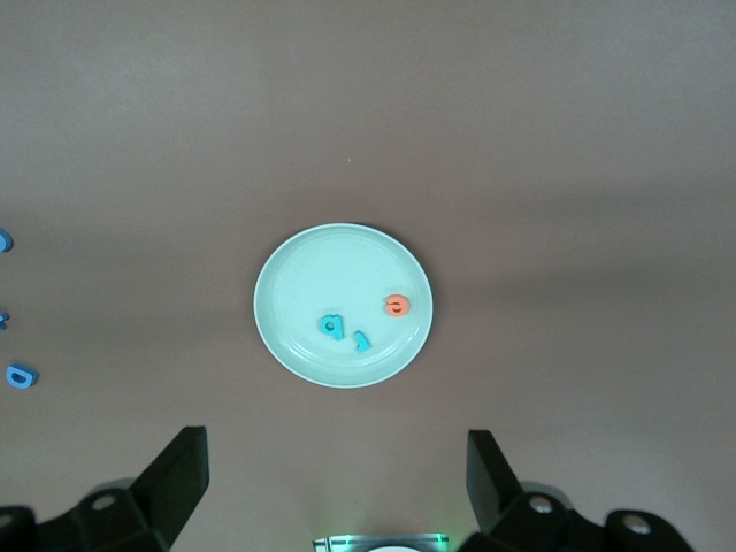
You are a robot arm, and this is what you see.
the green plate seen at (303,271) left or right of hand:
Left.
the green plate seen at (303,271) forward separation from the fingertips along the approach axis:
34.2 cm.
